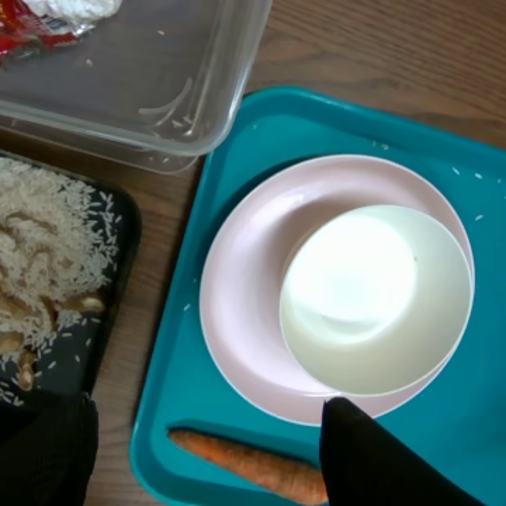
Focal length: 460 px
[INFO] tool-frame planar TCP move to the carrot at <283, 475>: 5.2 centimetres right, 21.2 centimetres down.
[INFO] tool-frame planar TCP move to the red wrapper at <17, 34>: 9.9 centimetres left, 7.1 centimetres up.
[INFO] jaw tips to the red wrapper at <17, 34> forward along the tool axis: 18.9 centimetres.
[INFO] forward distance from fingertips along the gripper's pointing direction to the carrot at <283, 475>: 15.1 centimetres.
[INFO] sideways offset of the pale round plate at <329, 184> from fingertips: 7.7 centimetres right.
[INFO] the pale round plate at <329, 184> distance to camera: 29.4 centimetres.
